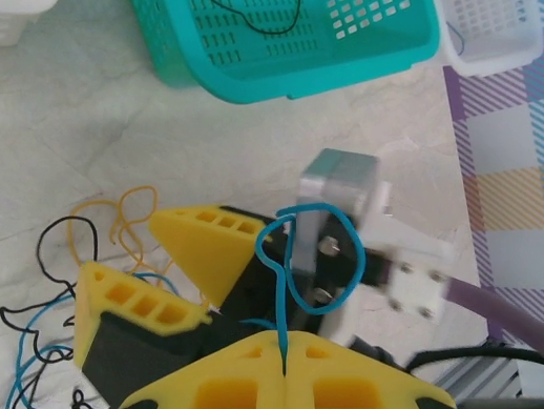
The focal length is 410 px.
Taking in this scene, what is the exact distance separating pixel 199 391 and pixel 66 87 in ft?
0.850

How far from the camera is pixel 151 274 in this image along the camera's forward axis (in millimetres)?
294

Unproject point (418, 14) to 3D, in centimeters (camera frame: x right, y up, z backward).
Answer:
(13.0, 16.9, -35.8)

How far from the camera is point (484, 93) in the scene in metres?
0.589

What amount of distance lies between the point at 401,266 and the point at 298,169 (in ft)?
0.838

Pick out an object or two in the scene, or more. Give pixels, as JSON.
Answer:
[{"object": "blue cable", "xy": [298, 250]}]

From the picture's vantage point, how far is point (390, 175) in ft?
1.536

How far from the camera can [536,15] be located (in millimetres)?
514

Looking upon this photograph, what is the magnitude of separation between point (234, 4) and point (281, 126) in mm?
112

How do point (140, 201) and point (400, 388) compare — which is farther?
point (140, 201)

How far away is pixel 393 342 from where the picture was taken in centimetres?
44.8

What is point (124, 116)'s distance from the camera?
29.2 cm

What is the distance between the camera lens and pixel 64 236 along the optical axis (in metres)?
0.263

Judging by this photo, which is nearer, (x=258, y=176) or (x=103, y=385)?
(x=103, y=385)

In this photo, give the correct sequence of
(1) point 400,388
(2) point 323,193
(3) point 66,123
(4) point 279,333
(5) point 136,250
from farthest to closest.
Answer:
(5) point 136,250 > (3) point 66,123 > (2) point 323,193 > (4) point 279,333 > (1) point 400,388

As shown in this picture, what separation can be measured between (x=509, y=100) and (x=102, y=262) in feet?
1.845

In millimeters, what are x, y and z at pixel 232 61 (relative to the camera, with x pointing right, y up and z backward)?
(-33, 121, -347)

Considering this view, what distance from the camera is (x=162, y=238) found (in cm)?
22.4
